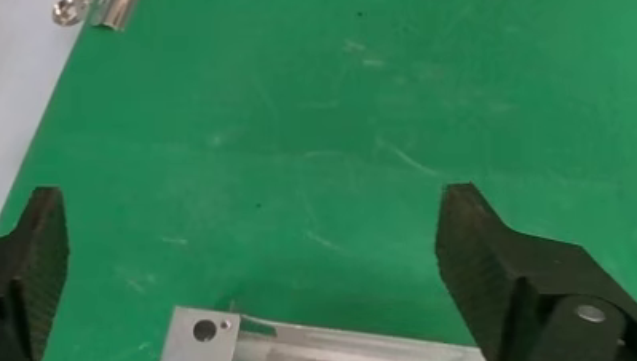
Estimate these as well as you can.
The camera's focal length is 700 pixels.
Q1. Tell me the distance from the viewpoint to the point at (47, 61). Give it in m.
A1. 0.512 m

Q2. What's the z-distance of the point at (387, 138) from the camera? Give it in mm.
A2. 319 mm

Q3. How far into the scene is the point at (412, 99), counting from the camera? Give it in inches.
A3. 13.0 in

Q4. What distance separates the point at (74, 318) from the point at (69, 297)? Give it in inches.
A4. 0.4 in

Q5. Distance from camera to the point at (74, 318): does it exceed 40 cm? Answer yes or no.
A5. no

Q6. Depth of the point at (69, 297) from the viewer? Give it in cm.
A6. 27.7 cm

